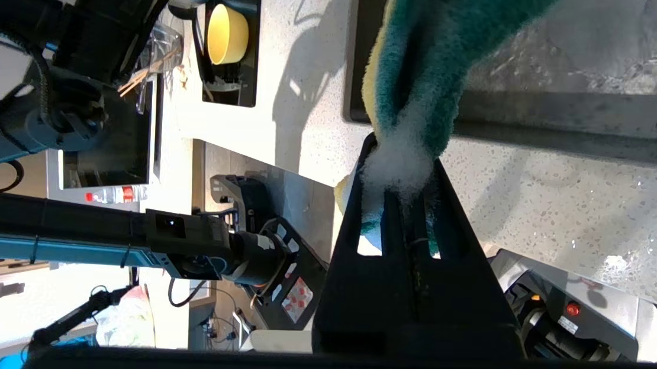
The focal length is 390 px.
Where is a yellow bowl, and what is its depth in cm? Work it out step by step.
Position in the image: (225, 41)
Edges: (225, 63), (230, 9)
Size in pixels = √((230 - 225)² + (63 - 9)²) = 54 px
Actual size ≈ 10.8 cm
Distance from the camera = focal length × actual size / size in pixels = 390 × 10.8 / 54 = 78.0 cm
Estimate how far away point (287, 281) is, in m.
0.679
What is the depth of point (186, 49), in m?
1.125
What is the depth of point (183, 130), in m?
1.172
